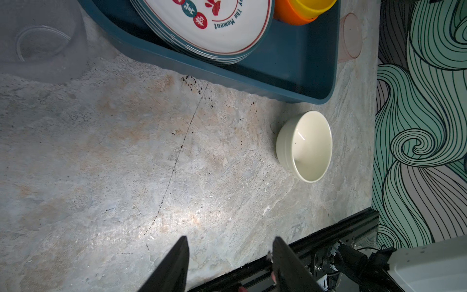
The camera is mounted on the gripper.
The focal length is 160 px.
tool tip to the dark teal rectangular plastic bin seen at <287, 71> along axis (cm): 29
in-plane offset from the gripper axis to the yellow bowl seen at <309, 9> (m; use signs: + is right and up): (0.12, 0.15)
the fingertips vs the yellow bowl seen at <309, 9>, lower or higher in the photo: lower
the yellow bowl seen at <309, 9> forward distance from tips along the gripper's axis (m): 0.24
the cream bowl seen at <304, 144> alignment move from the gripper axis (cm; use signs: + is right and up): (16, -5)
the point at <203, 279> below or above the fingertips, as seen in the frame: below
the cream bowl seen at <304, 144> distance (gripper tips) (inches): 11
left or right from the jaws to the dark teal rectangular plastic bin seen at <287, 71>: right
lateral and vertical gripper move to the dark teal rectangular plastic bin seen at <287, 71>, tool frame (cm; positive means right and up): (12, 7)
